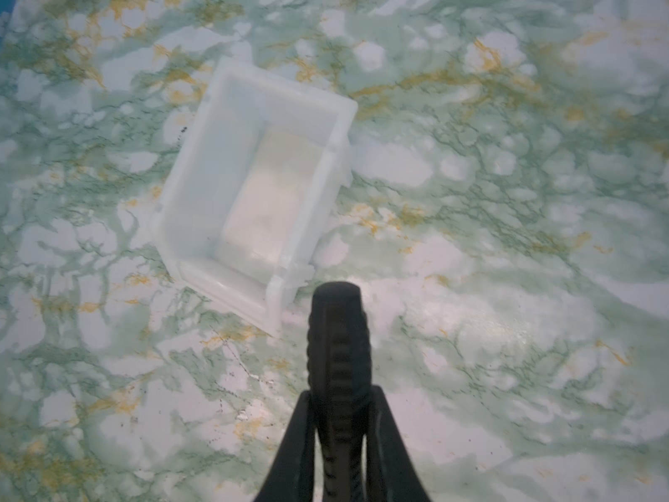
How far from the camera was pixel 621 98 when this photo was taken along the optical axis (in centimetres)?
23.9

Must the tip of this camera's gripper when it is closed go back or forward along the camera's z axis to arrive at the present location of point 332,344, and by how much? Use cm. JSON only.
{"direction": "back", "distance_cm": 1.7}

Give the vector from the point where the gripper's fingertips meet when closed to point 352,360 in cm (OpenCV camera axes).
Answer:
(0.8, -1.9, -1.6)

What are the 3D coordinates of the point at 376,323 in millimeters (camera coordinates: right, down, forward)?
(38, 61, 257)

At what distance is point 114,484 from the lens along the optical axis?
0.289 m

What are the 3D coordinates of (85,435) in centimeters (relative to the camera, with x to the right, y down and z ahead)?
(-26.5, 18.3, 29.9)

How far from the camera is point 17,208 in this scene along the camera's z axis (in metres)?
0.343

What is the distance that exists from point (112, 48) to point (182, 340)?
345 mm

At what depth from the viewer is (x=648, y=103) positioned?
0.773 ft

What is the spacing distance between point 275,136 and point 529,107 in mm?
237

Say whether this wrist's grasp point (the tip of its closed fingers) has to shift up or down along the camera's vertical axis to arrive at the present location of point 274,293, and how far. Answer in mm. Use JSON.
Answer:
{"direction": "up", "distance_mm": 20}

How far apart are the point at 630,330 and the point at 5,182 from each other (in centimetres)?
67.8

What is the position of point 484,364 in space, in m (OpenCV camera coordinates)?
(0.125, 0.089, 0.240)

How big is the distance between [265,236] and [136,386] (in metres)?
0.202

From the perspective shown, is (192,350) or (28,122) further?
(28,122)

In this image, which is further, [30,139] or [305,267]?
[30,139]

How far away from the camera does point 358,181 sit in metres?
0.272

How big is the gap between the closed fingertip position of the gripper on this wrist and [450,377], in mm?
186

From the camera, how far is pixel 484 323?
0.242 m

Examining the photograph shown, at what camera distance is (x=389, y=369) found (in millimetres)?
252

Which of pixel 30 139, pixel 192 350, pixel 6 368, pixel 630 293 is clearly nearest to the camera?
pixel 630 293

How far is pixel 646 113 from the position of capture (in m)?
0.235

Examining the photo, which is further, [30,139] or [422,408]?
[30,139]

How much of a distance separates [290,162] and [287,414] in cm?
22.8

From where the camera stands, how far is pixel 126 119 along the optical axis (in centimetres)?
32.5

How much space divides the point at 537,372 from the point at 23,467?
20.73 inches

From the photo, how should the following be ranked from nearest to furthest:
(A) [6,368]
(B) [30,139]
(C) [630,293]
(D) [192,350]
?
(C) [630,293]
(D) [192,350]
(A) [6,368]
(B) [30,139]
